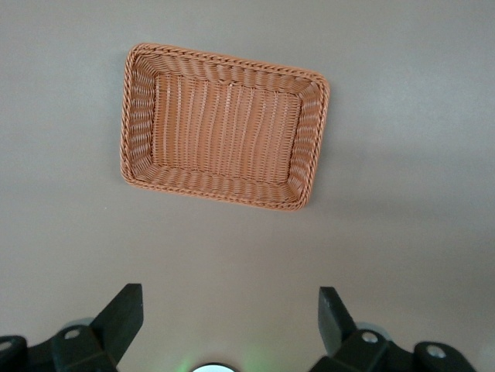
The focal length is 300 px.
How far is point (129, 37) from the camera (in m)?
0.540
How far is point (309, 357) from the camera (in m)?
0.702
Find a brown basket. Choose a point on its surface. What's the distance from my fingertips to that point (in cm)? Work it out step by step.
Where the fingertips would meet: at (231, 302), depth ≈ 16.4 cm
Brown basket: at (219, 127), depth ≈ 57.3 cm
Ahead = object depth − fingertip depth = 57.3 − 16.4 = 40.9 cm
Right of the fingertips ≈ -4.8 cm
Down from the fingertips ≈ -18.0 cm
Straight-line distance = √(ahead² + right² + down²) = √(40.9² + (-4.8)² + (-18.0)²) = 44.9 cm
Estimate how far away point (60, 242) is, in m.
0.633
